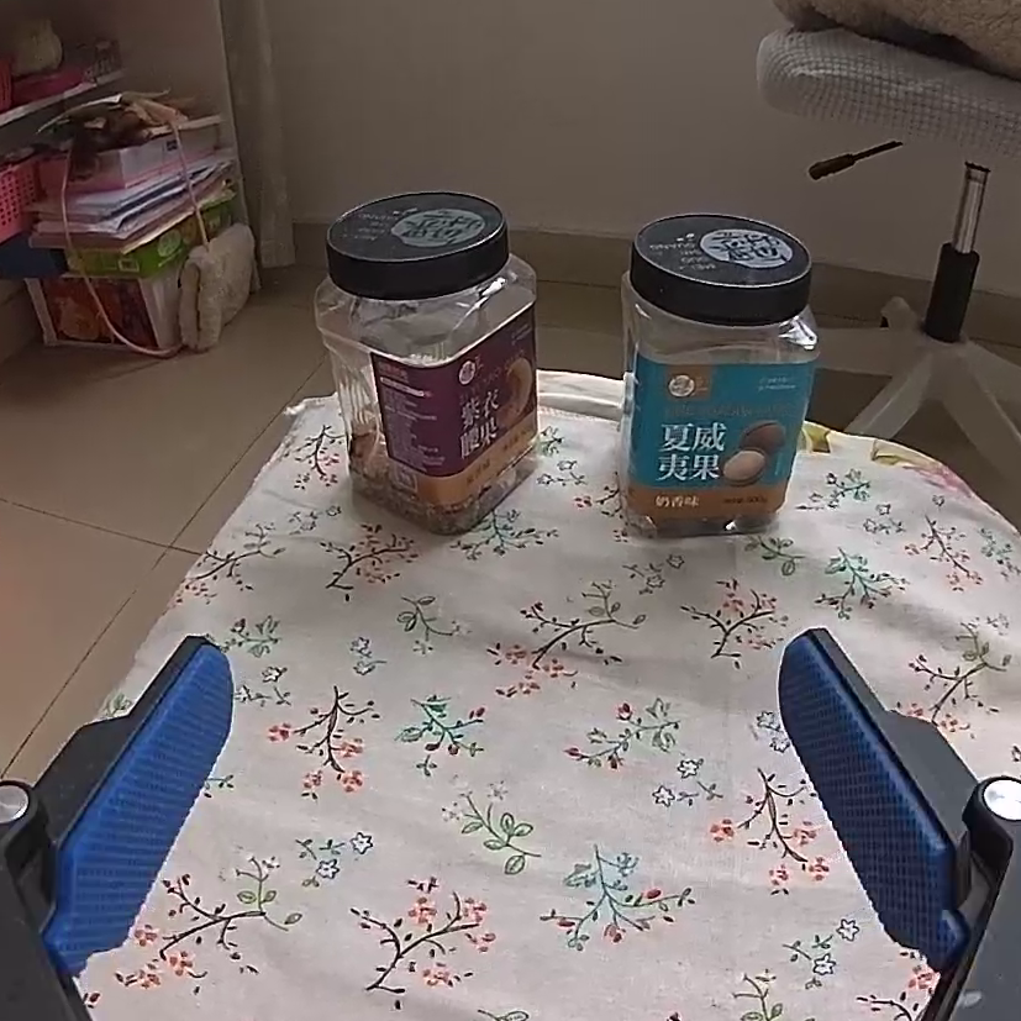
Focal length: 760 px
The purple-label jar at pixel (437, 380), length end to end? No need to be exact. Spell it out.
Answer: Nineteen centimetres.
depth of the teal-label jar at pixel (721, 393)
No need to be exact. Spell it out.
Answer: Thirty-six centimetres.
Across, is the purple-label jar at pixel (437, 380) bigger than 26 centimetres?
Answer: No.
